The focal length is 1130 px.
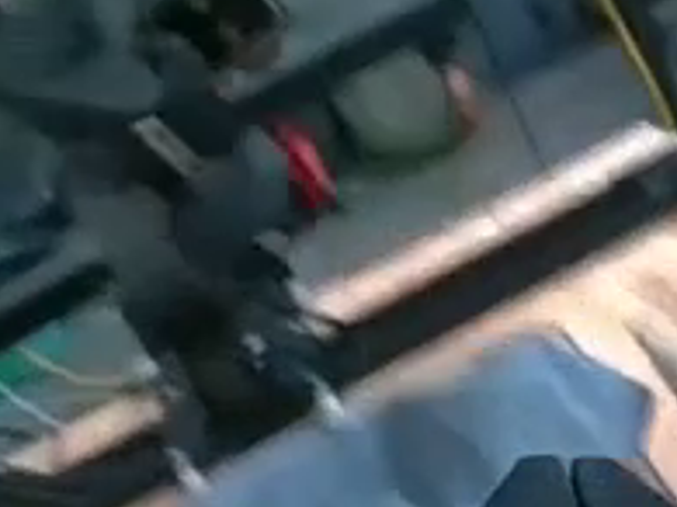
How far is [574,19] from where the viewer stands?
3809 mm

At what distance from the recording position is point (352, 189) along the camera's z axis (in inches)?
149.94

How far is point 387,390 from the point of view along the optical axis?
0.78 m

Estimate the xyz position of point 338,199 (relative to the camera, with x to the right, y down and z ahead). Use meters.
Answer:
(0.013, -0.174, 3.746)

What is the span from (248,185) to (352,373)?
1.193ft

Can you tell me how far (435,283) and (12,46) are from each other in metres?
0.49

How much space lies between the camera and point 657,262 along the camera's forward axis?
0.77 meters

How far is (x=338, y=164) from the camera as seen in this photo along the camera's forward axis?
154.71 inches

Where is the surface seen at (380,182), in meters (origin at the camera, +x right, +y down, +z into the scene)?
(0.150, -0.233, 3.761)

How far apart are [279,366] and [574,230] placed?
24.3 centimetres

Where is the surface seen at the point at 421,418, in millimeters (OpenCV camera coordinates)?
(36, 68, 463)

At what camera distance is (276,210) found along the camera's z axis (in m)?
0.48

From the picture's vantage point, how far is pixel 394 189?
3630mm

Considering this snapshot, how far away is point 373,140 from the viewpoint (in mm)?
3868

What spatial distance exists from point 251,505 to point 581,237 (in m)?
0.45

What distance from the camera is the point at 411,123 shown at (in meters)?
3.82
